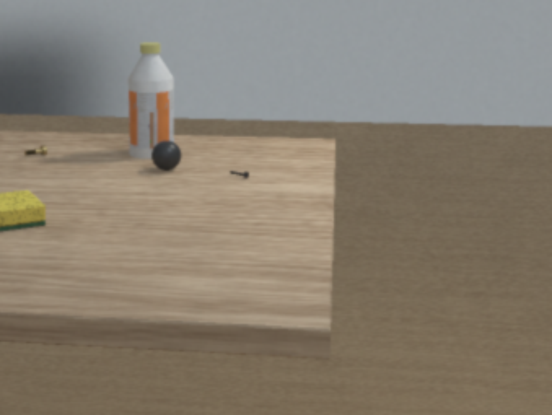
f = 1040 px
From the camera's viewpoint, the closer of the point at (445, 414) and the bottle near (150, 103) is the bottle near (150, 103).
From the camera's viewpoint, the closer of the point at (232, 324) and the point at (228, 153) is the point at (232, 324).
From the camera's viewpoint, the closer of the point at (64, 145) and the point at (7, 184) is the point at (7, 184).
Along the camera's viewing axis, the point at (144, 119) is 1.51 metres out.
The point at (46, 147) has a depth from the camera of 1.53 metres.
